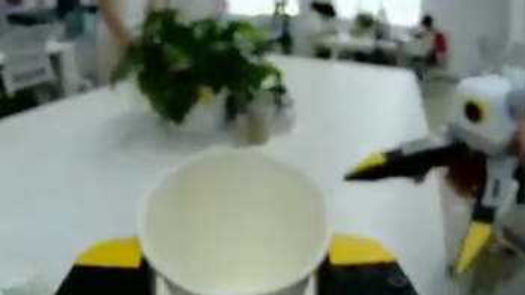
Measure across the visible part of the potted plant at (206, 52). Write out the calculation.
Real size: about 21.6 cm
Opposite edges: (197, 111), (212, 20)
Apparent size = sqrt((212 - 197)^2 + (111 - 20)^2) = 92 px
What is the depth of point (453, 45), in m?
4.160
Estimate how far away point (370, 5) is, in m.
4.793
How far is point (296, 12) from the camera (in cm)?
548.9
